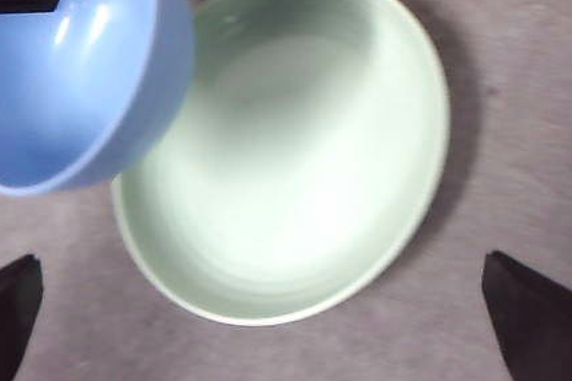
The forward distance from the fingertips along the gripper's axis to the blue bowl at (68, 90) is 0.223m.
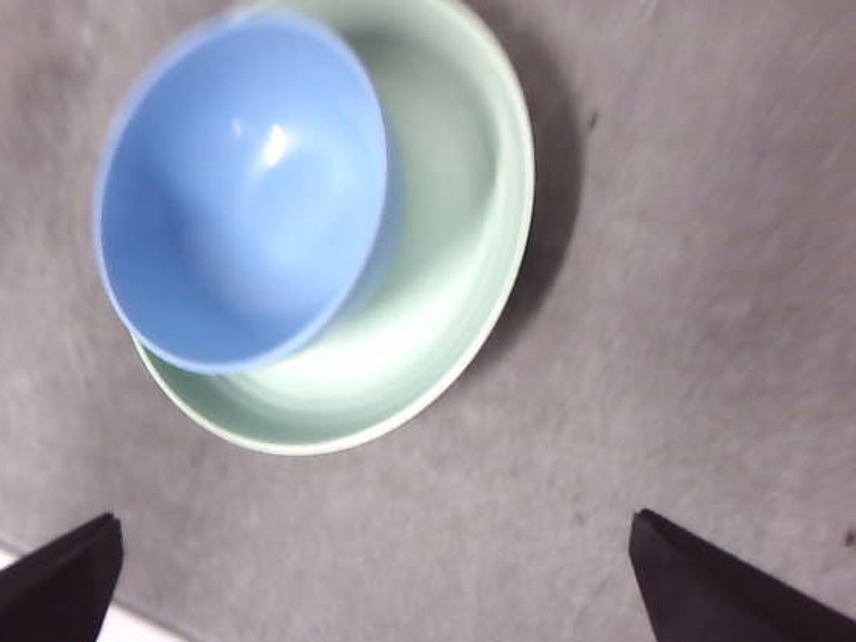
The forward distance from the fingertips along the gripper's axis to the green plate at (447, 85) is 0.208m.
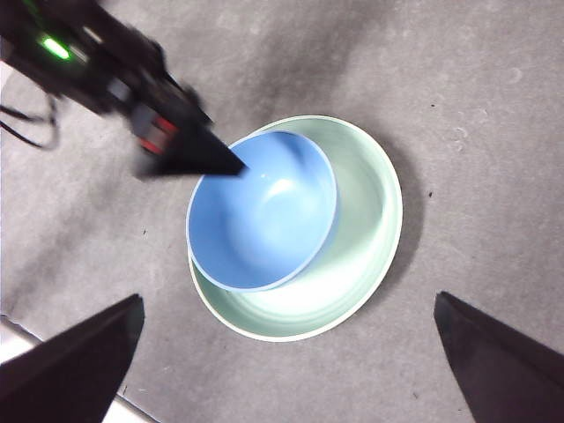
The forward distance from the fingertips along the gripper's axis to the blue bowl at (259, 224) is 0.242m.
